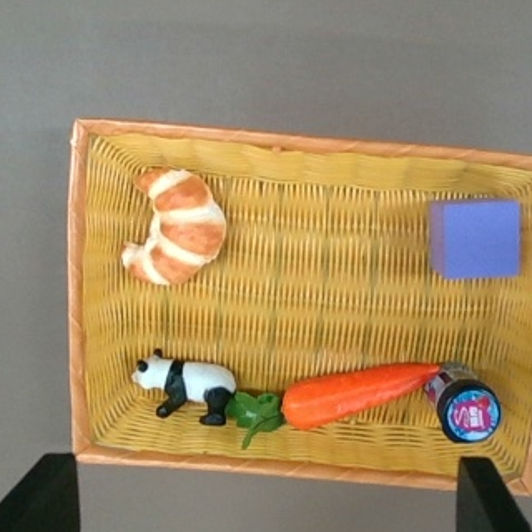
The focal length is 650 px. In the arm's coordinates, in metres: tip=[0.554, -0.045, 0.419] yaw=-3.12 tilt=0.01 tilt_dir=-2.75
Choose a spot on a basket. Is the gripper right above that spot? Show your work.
Basket: pixel (323, 285)
Going straight down, the gripper lands at: (293, 281)
Gap right in the image ≈ 0.027 m
Gap up in the image ≈ -0.004 m
Image right, in the arm's axes = (cos(yaw), sin(yaw)) = (cos(-3.12), sin(-3.12)) = (-1.000, -0.022)
Image up, in the arm's axes = (-sin(yaw), cos(yaw)) = (0.022, -1.000)
Move = gap right * image right + gap up * image up = 0.027 * (-1.000, -0.022) + (-0.004) * (0.022, -1.000) = (-0.027, 0.003) m
Goal = tip + move = (0.554, -0.045) + (-0.027, 0.003) = (0.527, -0.042) m
Distance to move = sqrt((-0.027)^2 + 0.003^2) = 0.027 m
Lined up (within 0.02 m)? 0.027 >= 0.02, so no
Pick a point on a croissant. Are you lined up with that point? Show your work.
Croissant: pixel (187, 236)
Going straight down, the gripper lands at: (293, 281)
Gap right in the image ≈ -0.085 m
Gap up in the image ≈ 0.046 m
Image right, in the arm's axes = (cos(yaw), sin(yaw)) = (cos(-3.12), sin(-3.12)) = (-1.000, -0.022)
Image up, in the arm's axes = (-sin(yaw), cos(yaw)) = (0.022, -1.000)
Move = gap right * image right + gap up * image up = -0.085 * (-1.000, -0.022) + 0.046 * (0.022, -1.000) = (0.086, -0.044) m
Goal = tip + move = (0.554, -0.045) + (0.086, -0.044) = (0.640, -0.089) m
Distance to move = sqrt(0.086^2 + (-0.044)^2) = 0.097 m
Lined up (within 0.02 m)? 0.097 >= 0.02, so no
